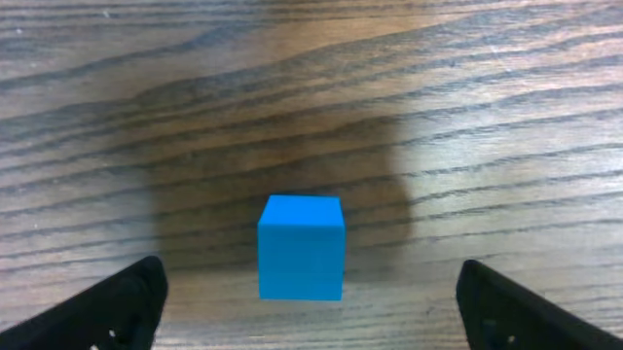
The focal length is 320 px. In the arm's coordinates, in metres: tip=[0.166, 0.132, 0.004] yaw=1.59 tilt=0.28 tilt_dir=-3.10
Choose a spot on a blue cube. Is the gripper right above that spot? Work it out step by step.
Blue cube: at (300, 247)
Where the gripper would land: (310, 276)
Gap right in the picture ≈ -0.004 m
Gap up in the picture ≈ 0.011 m
Picture right, in the arm's axes = (cos(yaw), sin(yaw)) = (cos(1.59), sin(1.59)) = (-0.019, 1.000)
Picture up, in the arm's axes = (-sin(yaw), cos(yaw)) = (-1.000, -0.019)
Move = gap right * picture right + gap up * picture up = -0.004 * (-0.019, 1.000) + 0.011 * (-1.000, -0.019) = (-0.011, -0.004) m
Target = tip + move = (0.166, 0.132) + (-0.011, -0.004) = (0.155, 0.128) m
Length of the move = sqrt((-0.011)^2 + (-0.004)^2) = 0.012 m
Lined up (within 0.02 m)? 0.012 < 0.02, so yes
